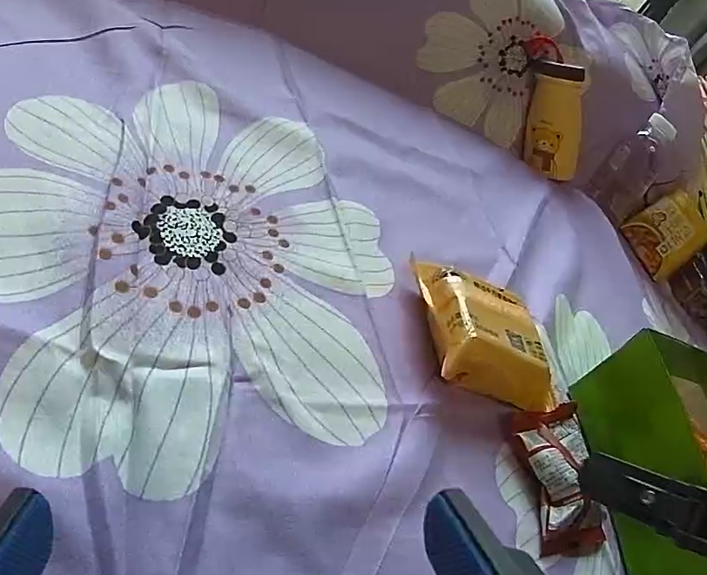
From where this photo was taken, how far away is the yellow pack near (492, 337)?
The z-distance from the camera to the yellow pack near (492, 337) is 260 mm.
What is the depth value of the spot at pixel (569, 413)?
Relative to the camera, the spot at pixel (569, 413) sits at a depth of 293 mm.
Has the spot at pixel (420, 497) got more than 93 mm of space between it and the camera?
Yes
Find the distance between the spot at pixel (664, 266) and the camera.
Judging by eye, the spot at pixel (664, 266) is 634 mm from the camera.
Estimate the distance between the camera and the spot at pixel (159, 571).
The range from the camera to the spot at pixel (159, 571) is 139 mm.
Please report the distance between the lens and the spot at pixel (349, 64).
The spot at pixel (349, 64) is at a depth of 480 mm.
